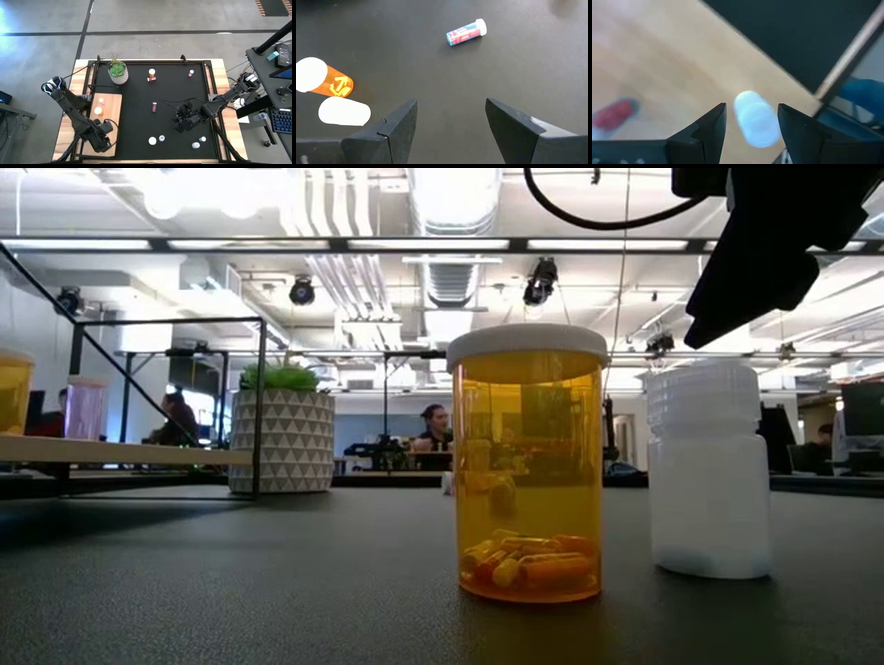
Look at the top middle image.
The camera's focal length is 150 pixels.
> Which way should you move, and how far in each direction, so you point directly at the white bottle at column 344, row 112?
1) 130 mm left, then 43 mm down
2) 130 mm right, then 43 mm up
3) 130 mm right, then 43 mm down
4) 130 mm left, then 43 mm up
1) 130 mm left, then 43 mm down
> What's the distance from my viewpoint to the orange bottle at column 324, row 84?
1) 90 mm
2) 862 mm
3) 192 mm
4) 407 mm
3) 192 mm
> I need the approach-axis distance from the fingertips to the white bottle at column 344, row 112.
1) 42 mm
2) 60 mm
2) 60 mm
